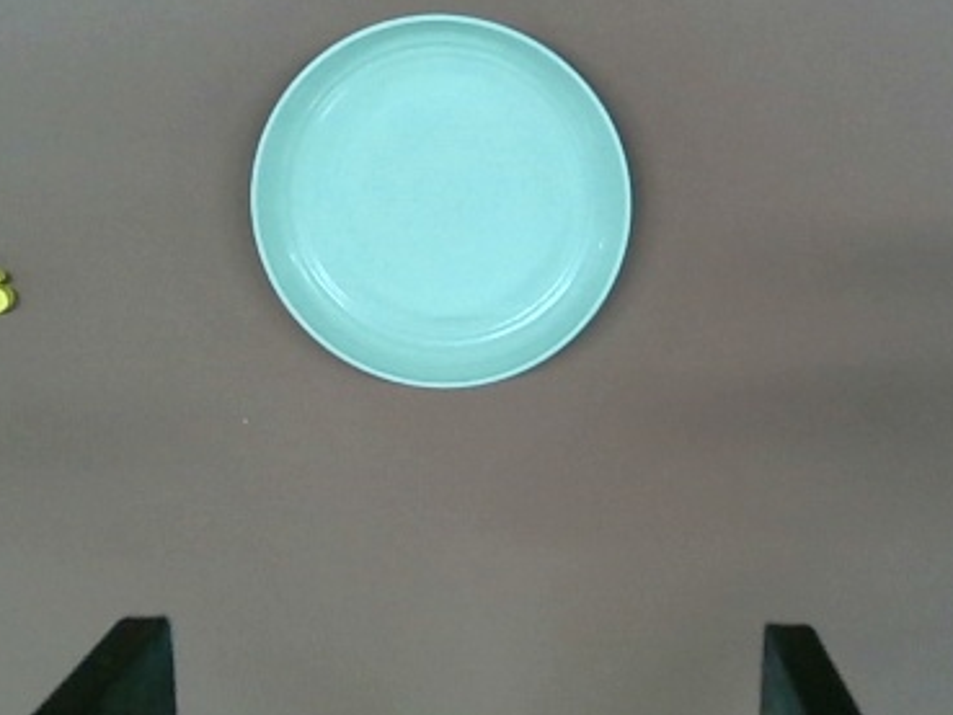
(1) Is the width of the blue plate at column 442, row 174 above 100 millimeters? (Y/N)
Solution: Y
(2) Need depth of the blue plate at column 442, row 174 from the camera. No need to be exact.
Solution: 54 centimeters
